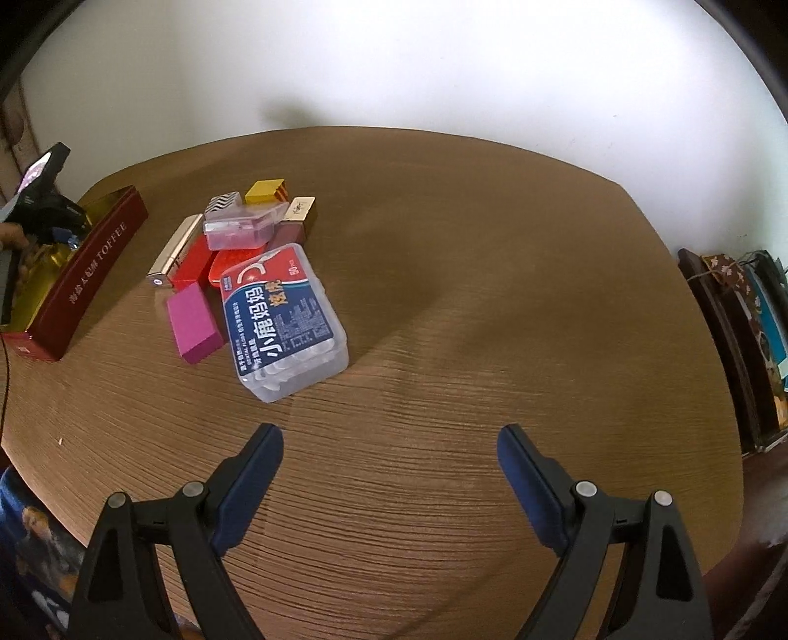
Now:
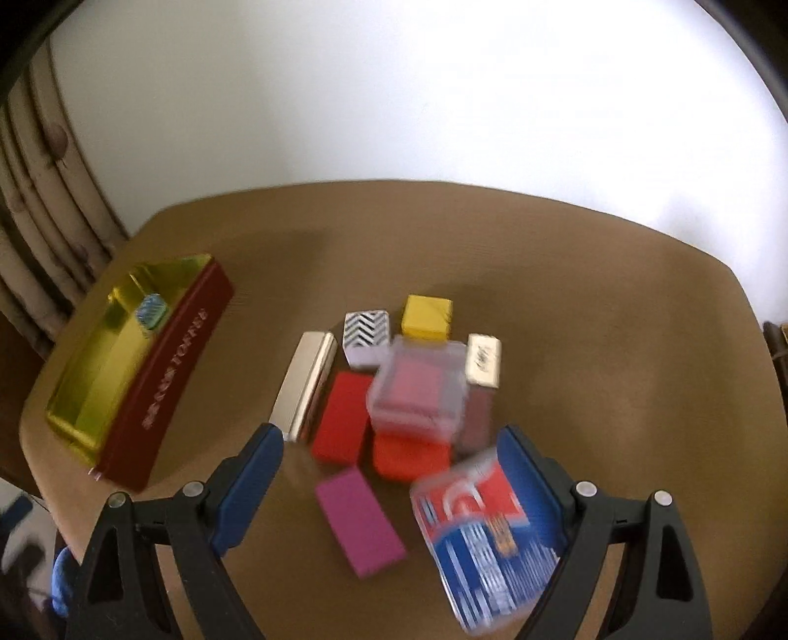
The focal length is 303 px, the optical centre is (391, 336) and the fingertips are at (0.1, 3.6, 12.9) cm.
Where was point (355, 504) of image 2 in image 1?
[190, 306]
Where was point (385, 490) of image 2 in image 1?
[213, 293]
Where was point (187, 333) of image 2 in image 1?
[110, 237]
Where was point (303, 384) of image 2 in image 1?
[175, 244]
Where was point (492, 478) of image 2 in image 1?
[276, 255]
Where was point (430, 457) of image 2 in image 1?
[243, 258]
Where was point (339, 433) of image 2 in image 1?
[190, 265]
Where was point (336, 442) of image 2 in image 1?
[186, 268]
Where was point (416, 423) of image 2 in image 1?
[229, 230]
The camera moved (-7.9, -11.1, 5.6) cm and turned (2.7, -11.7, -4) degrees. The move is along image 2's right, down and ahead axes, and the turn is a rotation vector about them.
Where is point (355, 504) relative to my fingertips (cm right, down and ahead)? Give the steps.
In image 1: (190, 306)
Lens distortion: too large to triangulate
Depth by eye: about 14.1 cm
Right of the camera: about -1.9 cm
Down from the camera: about 8.8 cm
Offset = (right, down, depth) - fingertips = (-1.9, 8.8, 14.1) - (0.1, 3.6, 12.9) = (-2.0, 5.2, 1.2) cm
Between the fingers? no
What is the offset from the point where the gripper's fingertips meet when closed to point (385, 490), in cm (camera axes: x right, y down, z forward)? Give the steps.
In image 1: (213, 293)
Lens distortion: too large to triangulate
Depth by eye: about 15.3 cm
Right of the camera: about -0.3 cm
Down from the camera: about 8.5 cm
Offset = (right, down, depth) - fingertips = (-0.3, 8.5, 15.3) - (0.1, 3.6, 12.9) = (-0.4, 4.9, 2.4) cm
Between the fingers? no
